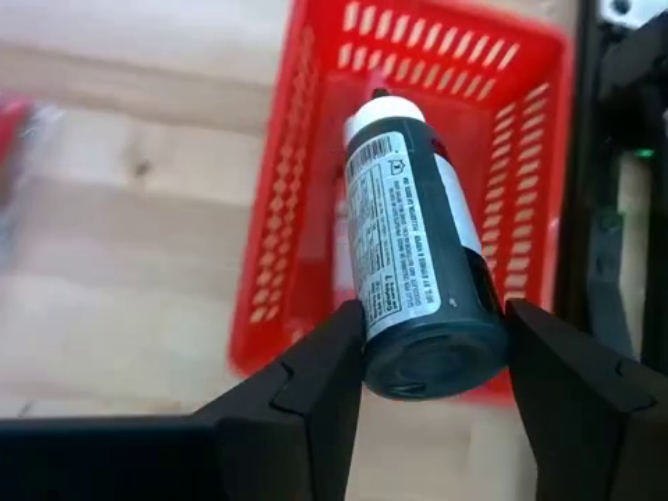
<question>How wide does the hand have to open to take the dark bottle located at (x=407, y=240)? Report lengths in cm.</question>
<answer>3.4 centimetres</answer>
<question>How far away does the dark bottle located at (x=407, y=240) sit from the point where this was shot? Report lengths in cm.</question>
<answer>11.1 centimetres</answer>
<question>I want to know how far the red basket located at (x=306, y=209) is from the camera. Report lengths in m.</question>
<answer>0.213 metres</answer>
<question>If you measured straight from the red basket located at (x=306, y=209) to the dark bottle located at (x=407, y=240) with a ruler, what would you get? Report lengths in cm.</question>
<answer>11.4 centimetres</answer>
